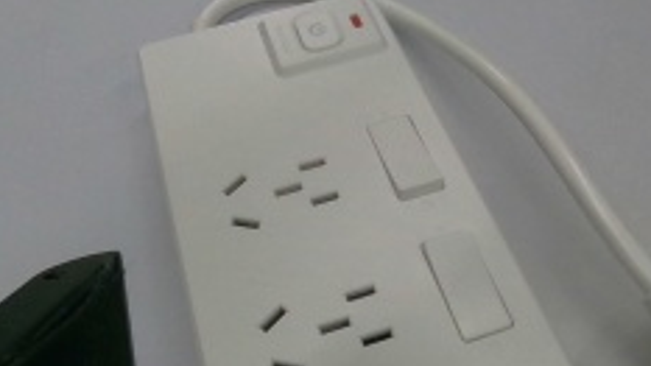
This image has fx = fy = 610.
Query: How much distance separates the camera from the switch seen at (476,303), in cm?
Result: Roughly 15.5 cm from the viewpoint.
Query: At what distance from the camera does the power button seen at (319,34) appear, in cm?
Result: The power button seen at (319,34) sits about 20.4 cm away.
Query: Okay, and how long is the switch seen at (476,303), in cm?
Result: That's around 2.8 cm.
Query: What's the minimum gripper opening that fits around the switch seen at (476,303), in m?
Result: 0.014 m, roughly.
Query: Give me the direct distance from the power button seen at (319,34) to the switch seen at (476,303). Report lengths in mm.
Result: Around 107 mm.
